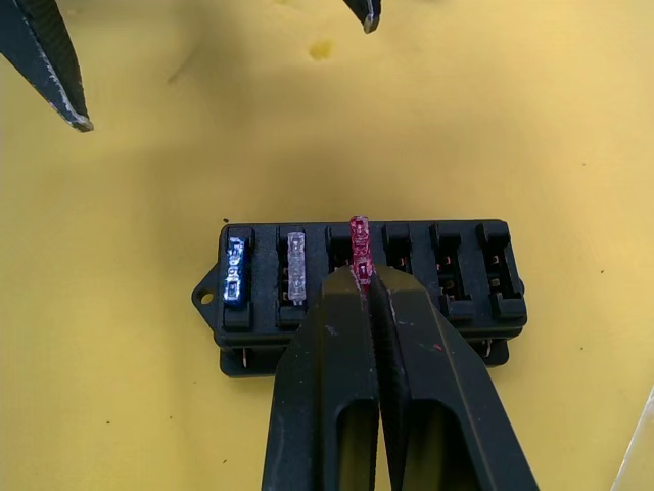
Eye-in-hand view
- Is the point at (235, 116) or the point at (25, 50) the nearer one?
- The point at (25, 50)
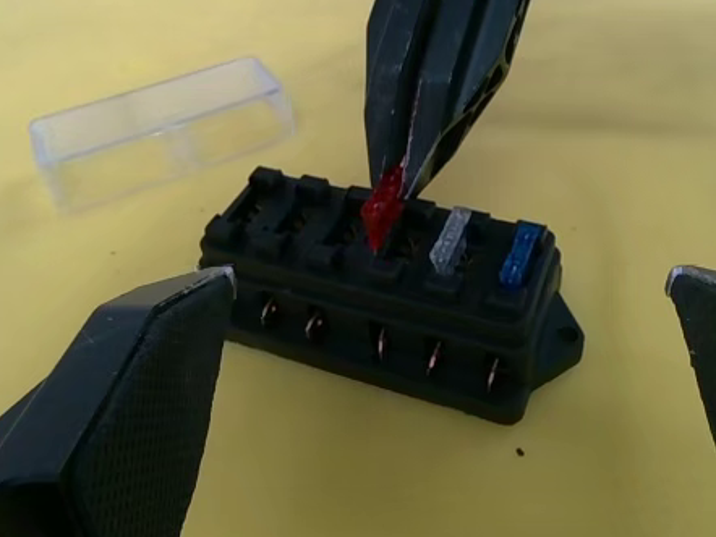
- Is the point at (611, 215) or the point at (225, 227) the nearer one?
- The point at (225, 227)
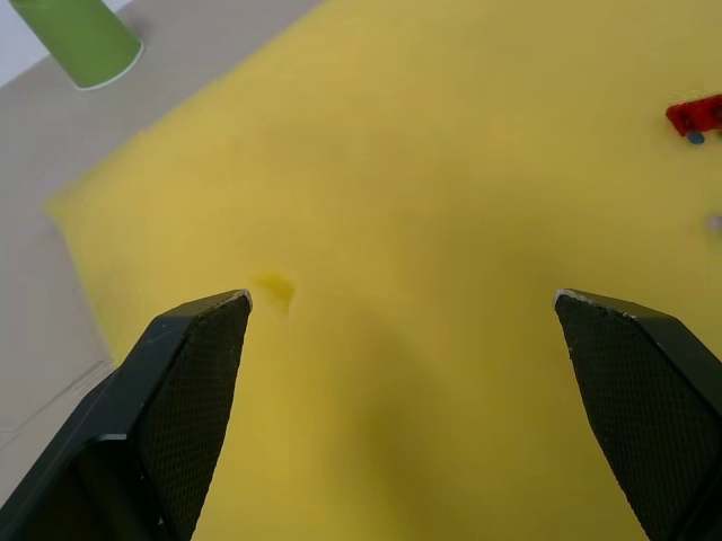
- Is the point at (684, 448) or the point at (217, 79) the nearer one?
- The point at (684, 448)
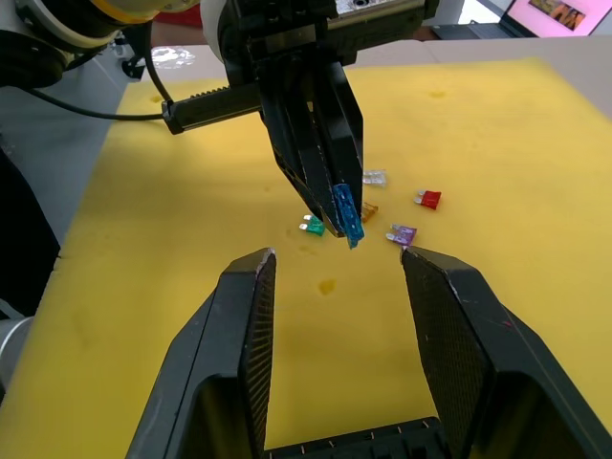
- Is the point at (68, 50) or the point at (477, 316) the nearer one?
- The point at (477, 316)
